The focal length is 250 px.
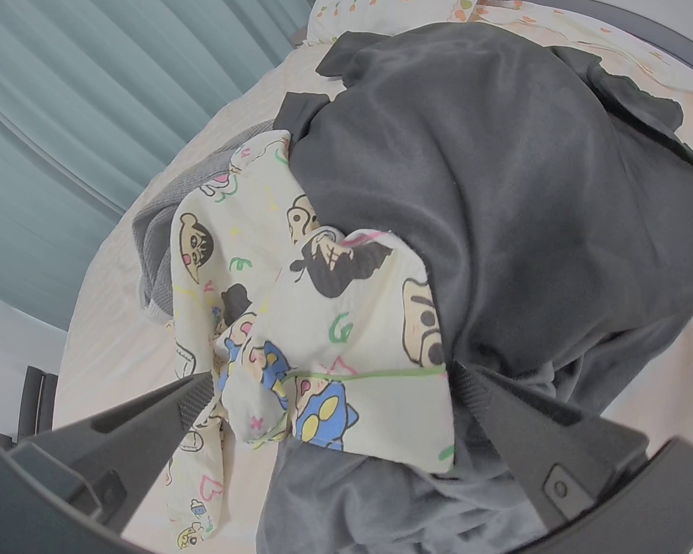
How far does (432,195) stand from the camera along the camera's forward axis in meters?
0.097

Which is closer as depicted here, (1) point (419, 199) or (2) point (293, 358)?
(1) point (419, 199)

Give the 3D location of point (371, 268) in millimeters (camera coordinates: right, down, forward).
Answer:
(10, -3, 103)

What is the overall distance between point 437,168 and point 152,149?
1.455 meters

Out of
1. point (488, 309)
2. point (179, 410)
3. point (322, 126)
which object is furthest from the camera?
point (322, 126)

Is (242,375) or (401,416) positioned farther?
(242,375)

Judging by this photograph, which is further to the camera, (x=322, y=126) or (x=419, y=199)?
(x=322, y=126)

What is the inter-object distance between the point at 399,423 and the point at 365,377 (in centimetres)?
2.7

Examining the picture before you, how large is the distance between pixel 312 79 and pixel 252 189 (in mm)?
441

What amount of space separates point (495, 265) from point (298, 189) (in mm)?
115

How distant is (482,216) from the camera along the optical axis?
0.314ft

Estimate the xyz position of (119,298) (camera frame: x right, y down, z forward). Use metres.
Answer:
(-0.532, 0.063, 0.445)

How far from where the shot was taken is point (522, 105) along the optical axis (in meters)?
0.098

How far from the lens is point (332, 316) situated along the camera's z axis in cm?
10.6

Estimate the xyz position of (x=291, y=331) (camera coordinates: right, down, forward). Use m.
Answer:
(-0.026, 0.026, 0.113)

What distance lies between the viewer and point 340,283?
10.3cm

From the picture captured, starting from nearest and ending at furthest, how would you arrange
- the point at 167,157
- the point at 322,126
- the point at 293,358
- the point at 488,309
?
the point at 488,309 → the point at 293,358 → the point at 322,126 → the point at 167,157

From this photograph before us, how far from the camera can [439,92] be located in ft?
0.350

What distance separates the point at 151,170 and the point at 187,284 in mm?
1392

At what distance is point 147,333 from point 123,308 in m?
0.199

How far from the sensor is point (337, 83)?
35.2 centimetres

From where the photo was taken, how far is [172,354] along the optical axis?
10.15 inches

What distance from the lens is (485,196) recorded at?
0.314 ft
